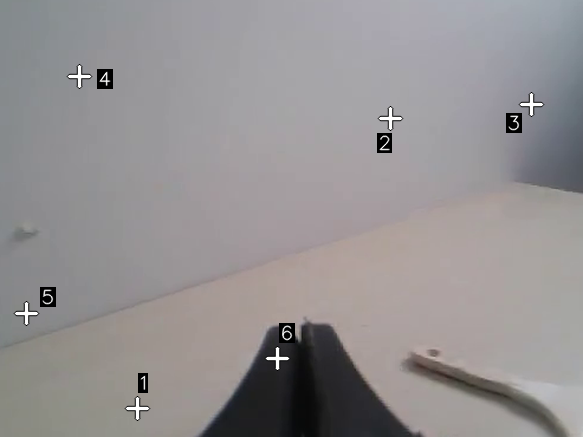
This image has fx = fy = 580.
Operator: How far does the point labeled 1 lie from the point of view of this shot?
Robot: About 0.520 m
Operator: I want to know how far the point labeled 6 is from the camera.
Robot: About 0.100 m
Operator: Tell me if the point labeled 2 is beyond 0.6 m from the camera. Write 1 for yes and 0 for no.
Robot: 1
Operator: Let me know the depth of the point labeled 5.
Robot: About 0.666 m
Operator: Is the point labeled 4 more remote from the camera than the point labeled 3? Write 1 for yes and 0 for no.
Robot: 0
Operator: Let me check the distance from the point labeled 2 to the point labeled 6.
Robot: About 0.794 m
